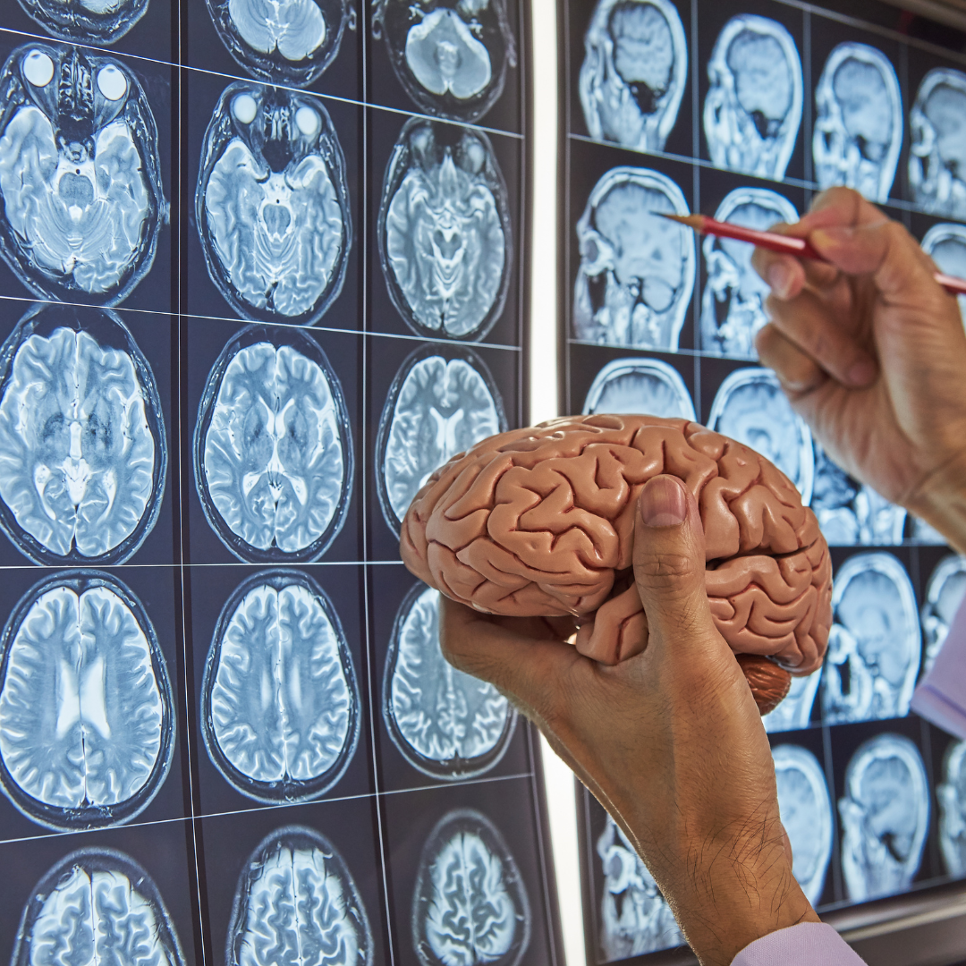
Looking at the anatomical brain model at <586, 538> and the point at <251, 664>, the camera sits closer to the anatomical brain model at <586, 538>.
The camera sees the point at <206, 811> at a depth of 51.5 cm.
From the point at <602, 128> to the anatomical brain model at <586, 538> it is 24.5 cm.
